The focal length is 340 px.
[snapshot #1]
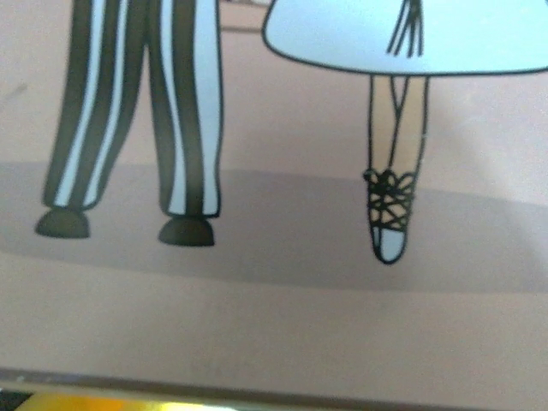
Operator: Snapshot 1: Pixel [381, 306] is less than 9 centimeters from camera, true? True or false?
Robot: True
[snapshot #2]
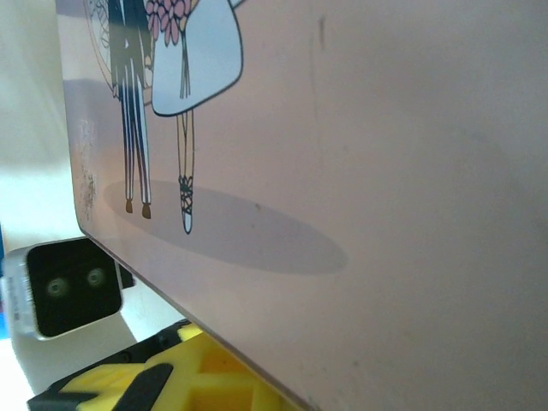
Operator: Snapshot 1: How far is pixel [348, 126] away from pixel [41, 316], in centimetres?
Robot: 4.1 centimeters
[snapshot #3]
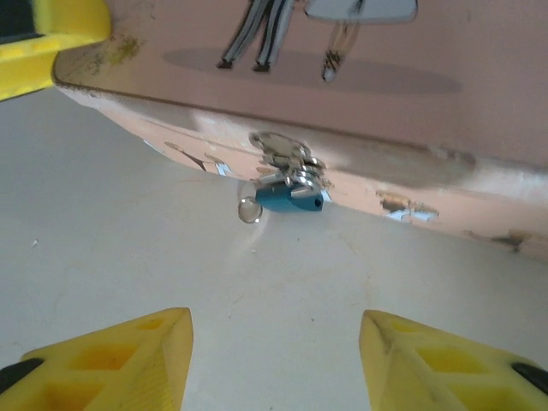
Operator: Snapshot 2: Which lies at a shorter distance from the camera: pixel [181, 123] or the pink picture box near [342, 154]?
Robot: The pink picture box near [342, 154]
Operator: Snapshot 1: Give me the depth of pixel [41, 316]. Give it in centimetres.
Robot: 3.8 centimeters
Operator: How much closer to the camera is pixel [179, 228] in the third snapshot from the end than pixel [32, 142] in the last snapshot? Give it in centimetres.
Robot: 24.5 centimeters
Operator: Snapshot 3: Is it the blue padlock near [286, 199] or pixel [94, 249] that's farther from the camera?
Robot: Pixel [94, 249]
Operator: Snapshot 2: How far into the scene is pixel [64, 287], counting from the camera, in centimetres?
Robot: 15.5 centimeters
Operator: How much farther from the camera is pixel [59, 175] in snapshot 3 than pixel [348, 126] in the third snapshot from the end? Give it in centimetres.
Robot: 22.1 centimeters
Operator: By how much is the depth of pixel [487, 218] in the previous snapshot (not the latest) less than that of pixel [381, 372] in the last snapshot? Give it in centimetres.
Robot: 4.6 centimeters
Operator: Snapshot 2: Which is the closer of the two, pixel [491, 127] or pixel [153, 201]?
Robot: Pixel [491, 127]
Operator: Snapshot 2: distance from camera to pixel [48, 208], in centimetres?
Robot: 55.9 centimeters
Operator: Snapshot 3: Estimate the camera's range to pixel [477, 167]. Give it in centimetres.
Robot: 8.3 centimeters
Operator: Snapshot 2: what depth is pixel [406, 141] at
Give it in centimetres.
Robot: 3.7 centimeters
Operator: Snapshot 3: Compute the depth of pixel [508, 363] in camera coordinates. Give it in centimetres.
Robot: 6.4 centimeters
